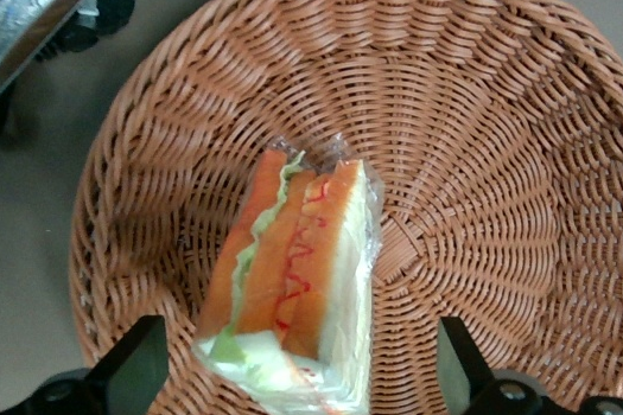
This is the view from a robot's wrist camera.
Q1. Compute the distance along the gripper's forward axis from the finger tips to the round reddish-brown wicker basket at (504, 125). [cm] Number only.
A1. 10.8

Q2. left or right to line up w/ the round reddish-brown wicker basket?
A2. right

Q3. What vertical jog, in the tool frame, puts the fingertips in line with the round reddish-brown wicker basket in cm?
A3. 6.6 up

